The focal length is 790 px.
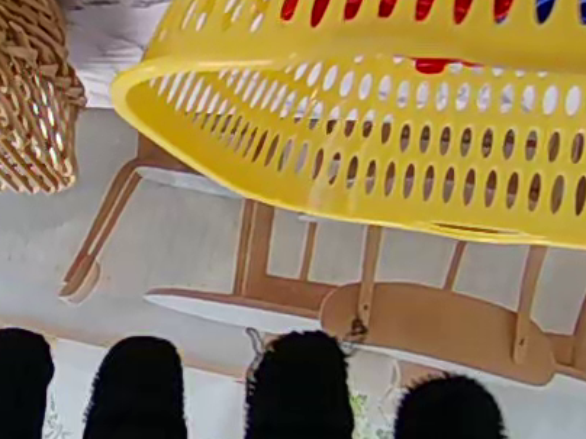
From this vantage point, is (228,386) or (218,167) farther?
(228,386)

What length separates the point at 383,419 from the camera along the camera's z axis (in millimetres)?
657

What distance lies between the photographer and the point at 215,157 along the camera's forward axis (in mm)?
281

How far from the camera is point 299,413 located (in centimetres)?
12.4

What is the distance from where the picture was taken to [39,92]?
29.1 centimetres

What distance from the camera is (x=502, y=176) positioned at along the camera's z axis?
306 millimetres

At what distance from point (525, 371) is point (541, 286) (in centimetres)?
7.1

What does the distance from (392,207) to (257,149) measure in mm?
55

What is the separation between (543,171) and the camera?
0.992 ft

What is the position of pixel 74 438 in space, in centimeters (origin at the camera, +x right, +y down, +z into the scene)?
(-19.4, 19.9, 68.7)

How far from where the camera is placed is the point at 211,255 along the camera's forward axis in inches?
28.78

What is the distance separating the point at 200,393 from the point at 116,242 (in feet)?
0.561

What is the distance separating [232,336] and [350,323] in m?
0.099

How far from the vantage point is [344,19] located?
17.1 cm

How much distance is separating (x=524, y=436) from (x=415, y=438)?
57.0cm

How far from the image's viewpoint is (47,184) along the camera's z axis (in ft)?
1.256

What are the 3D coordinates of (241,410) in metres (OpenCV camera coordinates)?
(-0.044, 0.161, 0.673)

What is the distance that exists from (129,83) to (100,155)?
61.1 cm

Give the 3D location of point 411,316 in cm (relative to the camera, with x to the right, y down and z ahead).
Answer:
(8.9, 8.0, 68.7)
